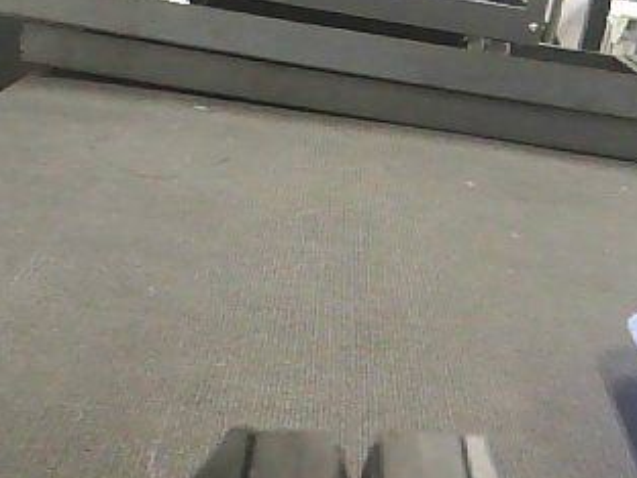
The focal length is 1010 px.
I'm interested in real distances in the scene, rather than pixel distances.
Q: Point (x=584, y=372) and point (x=450, y=254): distance? Tell me briefly.
A: Just about 6.6 inches.
Q: Compare point (x=431, y=448) with point (x=111, y=223): which one is closer to the camera? Tell me briefly.
A: Point (x=431, y=448).
Q: Of point (x=584, y=372) and point (x=450, y=254), is the latter farther from the camera?
A: yes
